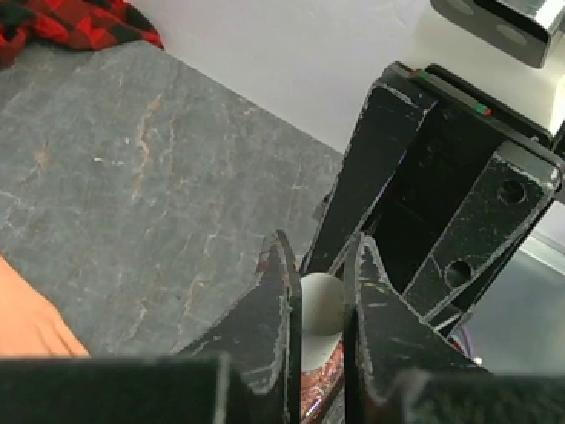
what is distance of the spot at (51, 178) to the camera
a) 25.0 in
b) 48.1 in
a
Tell me the distance from the camera to the spot at (215, 200).
a) 27.3 in
b) 4.1 in
c) 14.6 in
d) 7.8 in
a
Which is the far one, the spot at (65, 97) or the spot at (478, 63)?
a) the spot at (65, 97)
b) the spot at (478, 63)
a
Between the spot at (39, 94) and the spot at (399, 135), which is further from where the shot was taken?
a) the spot at (399, 135)
b) the spot at (39, 94)
b
please estimate depth for the spot at (383, 255)
a) 9.6 in
b) 5.1 in
a
How far would I have to move to get from the spot at (51, 178) to the spot at (215, 200) in a straight line?
a) 47.2 in
b) 24.7 in
c) 6.8 in
d) 12.9 in
c
